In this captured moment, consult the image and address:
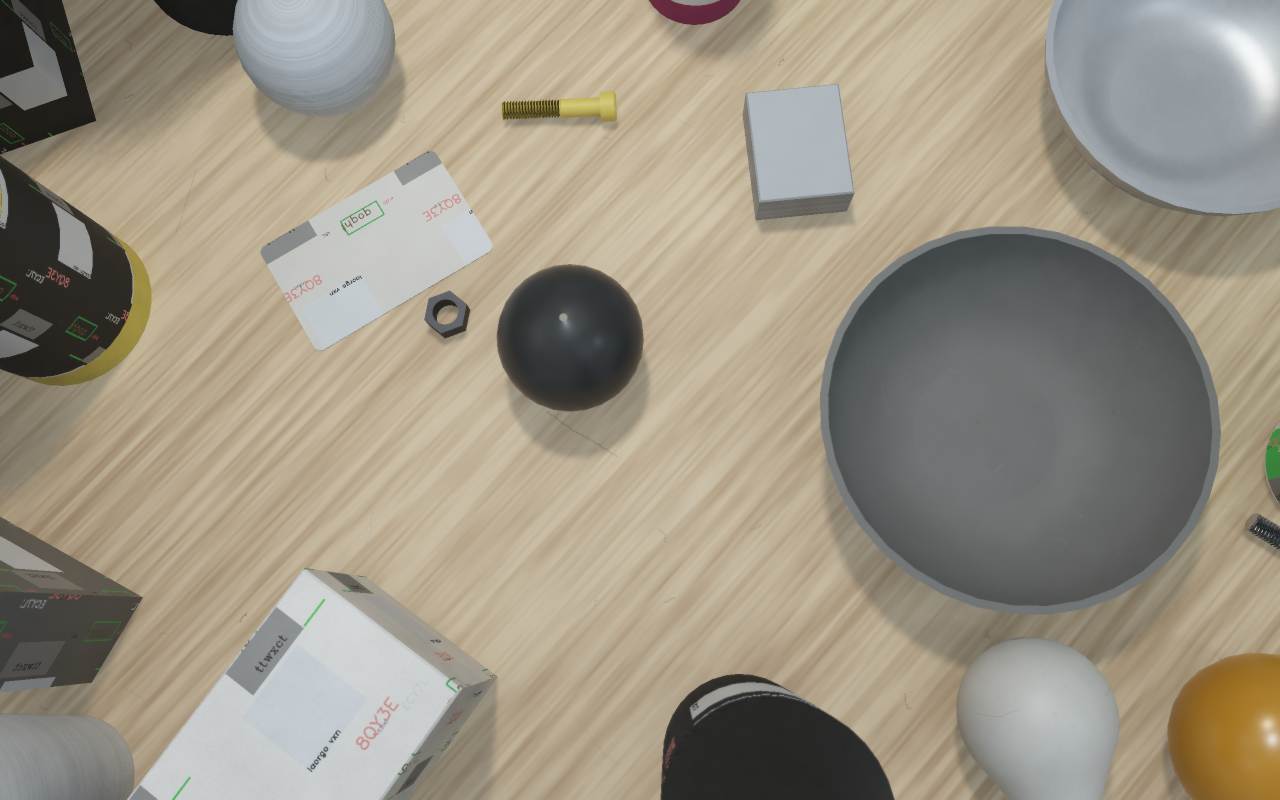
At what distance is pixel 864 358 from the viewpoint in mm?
408

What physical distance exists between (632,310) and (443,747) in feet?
0.58

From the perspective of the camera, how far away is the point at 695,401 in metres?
0.43

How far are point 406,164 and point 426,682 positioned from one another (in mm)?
227

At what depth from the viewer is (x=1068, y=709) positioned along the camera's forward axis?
13.65 inches

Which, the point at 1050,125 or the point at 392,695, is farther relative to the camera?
the point at 1050,125

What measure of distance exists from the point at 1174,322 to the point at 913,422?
0.330ft

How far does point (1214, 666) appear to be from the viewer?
1.217 feet

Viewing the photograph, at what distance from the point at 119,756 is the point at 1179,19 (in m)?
0.53

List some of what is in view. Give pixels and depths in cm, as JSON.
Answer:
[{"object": "bowl", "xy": [1020, 420], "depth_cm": 41.7}, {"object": "bolt", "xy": [563, 108], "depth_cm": 44.5}]

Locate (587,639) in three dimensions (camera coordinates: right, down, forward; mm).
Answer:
(-21, 94, 408)

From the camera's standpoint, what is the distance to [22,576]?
1.167 feet

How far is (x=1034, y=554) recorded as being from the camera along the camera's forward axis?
0.40 meters

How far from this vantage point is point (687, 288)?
0.44m

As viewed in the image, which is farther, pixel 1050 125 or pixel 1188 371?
pixel 1050 125

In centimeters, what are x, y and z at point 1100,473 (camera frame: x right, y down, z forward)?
(17.9, 2.9, 40.6)

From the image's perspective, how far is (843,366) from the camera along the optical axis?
396 millimetres

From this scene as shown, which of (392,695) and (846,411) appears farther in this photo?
(846,411)
